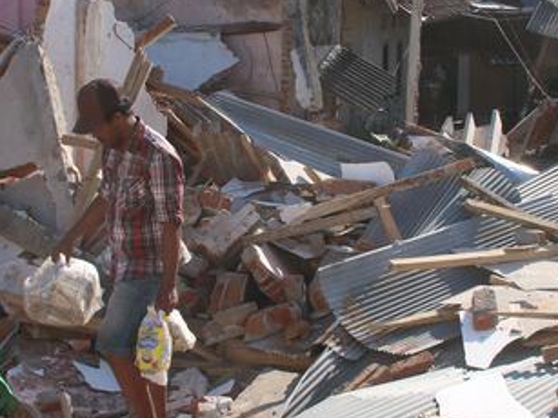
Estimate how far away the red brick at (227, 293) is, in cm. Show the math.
Opposite edges: (225, 271), (225, 310)
Physical span ≈ 24.3 cm
Apparent span = 310 - 271 = 39 px
Focal length ≈ 1040 px
Depth = focal length * physical span / apparent span = 1040 * 24.3 / 39 = 648.0 cm
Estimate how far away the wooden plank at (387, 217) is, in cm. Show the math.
Opposite edges: (379, 197), (396, 242)
Physical span ≈ 32.7 cm
Apparent span = sqrt((396 - 379)^2 + (242 - 197)^2) = 48 px
Depth = focal length * physical span / apparent span = 1040 * 32.7 / 48 = 708.5 cm
